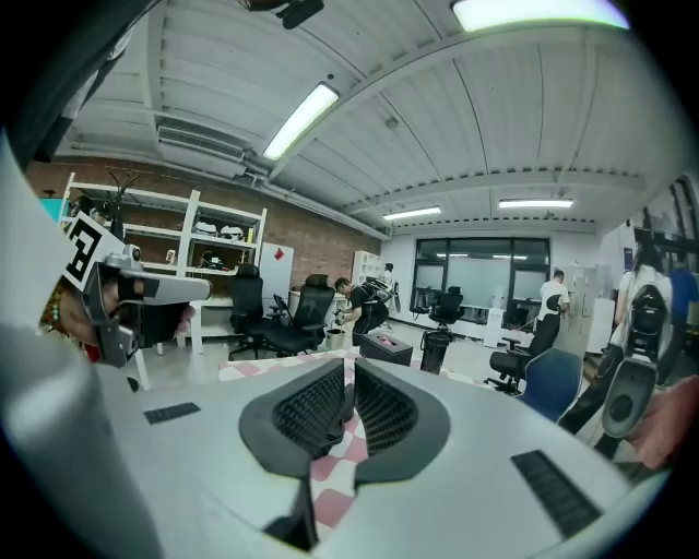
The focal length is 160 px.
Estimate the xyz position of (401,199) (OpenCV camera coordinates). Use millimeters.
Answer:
(987, -1502, 2869)

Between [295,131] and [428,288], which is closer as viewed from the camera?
[295,131]

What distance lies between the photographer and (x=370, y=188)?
2979 millimetres

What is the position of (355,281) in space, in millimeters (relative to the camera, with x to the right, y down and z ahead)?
(177, 61, 4451)

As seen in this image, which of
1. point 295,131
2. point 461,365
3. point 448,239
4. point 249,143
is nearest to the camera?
point 295,131

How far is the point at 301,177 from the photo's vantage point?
9.157ft

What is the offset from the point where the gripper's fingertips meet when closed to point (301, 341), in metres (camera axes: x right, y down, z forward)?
(-0.464, 0.573, 1.466)

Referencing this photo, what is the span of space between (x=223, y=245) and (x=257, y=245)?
622 mm

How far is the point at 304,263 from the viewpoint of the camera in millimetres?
3580

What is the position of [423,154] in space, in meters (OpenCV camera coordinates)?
(1.017, -1.707, 1.845)

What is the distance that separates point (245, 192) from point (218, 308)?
2.174 meters

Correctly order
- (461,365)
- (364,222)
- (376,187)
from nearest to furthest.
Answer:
(461,365)
(376,187)
(364,222)

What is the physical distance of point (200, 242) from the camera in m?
2.118

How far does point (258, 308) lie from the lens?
2.100m

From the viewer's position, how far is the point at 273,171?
2290 mm

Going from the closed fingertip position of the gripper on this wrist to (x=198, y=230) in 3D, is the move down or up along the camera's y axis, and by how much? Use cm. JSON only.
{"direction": "up", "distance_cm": 69.7}

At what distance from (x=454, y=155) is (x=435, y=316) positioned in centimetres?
316.2

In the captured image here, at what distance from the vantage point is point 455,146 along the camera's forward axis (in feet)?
5.057

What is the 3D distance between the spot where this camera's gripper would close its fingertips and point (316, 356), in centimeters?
62.9

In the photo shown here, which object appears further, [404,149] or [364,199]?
[364,199]

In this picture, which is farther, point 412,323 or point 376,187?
point 412,323

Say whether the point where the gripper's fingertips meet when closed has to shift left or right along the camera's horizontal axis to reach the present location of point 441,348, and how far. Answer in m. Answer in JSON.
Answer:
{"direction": "right", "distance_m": 0.318}

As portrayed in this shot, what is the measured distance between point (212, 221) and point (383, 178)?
3020 millimetres

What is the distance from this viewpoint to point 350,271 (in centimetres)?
455.5

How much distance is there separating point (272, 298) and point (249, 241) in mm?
937

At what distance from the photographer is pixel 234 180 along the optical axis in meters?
2.281

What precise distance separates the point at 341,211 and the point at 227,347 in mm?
3755
